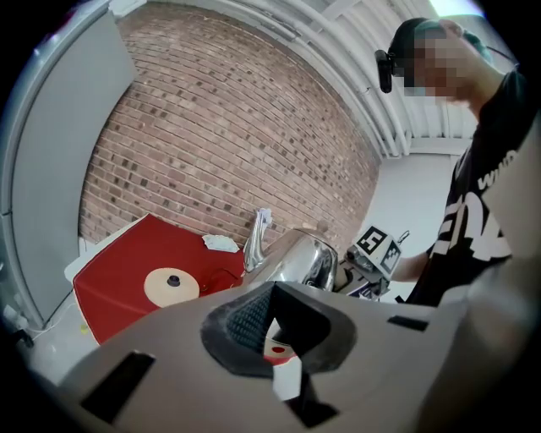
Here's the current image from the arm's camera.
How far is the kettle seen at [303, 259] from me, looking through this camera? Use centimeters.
16.9 cm.
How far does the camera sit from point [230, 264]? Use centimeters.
60.3 cm.
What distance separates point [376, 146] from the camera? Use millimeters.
1472 mm.
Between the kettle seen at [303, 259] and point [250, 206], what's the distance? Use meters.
0.745 m.
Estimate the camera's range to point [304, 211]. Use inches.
43.2 in.
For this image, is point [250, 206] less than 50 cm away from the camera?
Nope.
